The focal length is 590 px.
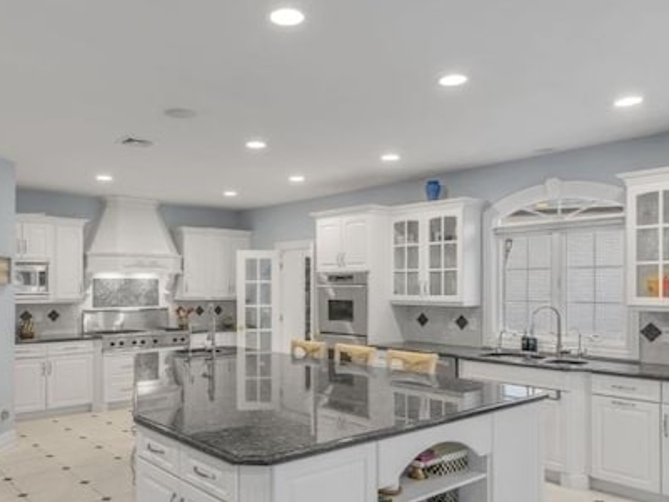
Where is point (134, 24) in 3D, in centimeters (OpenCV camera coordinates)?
(-91, -102, 267)

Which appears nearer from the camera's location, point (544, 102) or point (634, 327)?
point (544, 102)

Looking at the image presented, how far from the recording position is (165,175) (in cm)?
616

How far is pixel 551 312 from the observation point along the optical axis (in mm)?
5535

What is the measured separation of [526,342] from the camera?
5409mm

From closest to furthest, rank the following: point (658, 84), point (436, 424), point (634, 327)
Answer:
point (436, 424), point (658, 84), point (634, 327)

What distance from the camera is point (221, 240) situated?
8.50 meters

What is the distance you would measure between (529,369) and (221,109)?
308 centimetres

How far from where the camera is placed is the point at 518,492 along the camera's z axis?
3.11 metres

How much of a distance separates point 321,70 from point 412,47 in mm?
532

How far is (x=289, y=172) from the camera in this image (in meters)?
6.14

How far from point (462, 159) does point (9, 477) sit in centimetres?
475

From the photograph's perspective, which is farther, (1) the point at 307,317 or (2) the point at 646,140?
(1) the point at 307,317

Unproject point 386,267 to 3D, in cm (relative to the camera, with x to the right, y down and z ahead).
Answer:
(54, 19, 640)

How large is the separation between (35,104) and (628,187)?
4.24 meters

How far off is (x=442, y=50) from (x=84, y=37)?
1751 millimetres

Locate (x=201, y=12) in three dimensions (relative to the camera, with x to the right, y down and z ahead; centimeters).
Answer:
(-58, -102, 258)

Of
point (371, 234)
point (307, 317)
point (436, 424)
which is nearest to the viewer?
point (436, 424)

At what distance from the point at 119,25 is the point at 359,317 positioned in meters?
4.21

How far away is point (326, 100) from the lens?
12.6ft

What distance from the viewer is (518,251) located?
5.78m

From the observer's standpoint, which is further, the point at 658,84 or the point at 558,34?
the point at 658,84

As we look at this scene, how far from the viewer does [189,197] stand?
7.64m
